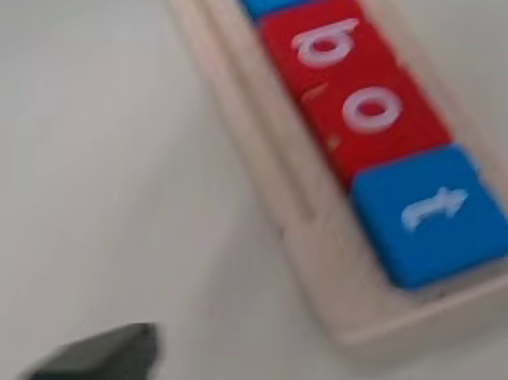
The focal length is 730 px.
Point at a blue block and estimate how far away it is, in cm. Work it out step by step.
Pixel: (424, 204)
Endpoints: (372, 236), (488, 193)
Size in pixels = √((488 − 372)² + (236 − 193)²) = 124 px
True size ≈ 3.0 cm
Distance from the camera = focal length × true size / size in pixels = 730 × 3.0 / 124 = 17.7 cm
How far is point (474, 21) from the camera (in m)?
0.20
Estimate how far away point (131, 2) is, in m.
0.22
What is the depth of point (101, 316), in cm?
17.1
